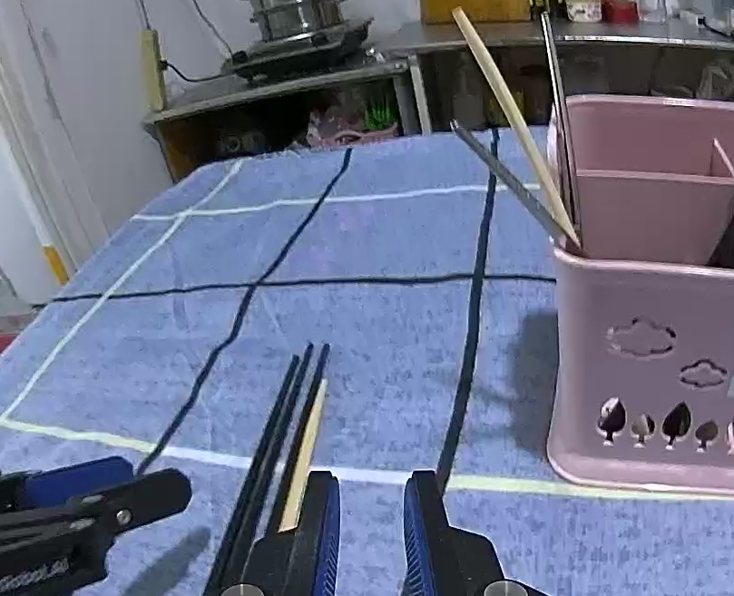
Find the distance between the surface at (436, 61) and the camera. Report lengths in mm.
1415 mm
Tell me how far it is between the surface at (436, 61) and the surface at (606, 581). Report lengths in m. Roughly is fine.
1.45 m
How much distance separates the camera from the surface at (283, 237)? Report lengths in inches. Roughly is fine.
19 in
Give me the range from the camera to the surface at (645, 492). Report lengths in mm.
206 mm
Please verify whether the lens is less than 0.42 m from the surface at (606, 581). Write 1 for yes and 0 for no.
1
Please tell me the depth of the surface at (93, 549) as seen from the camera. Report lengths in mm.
138 mm
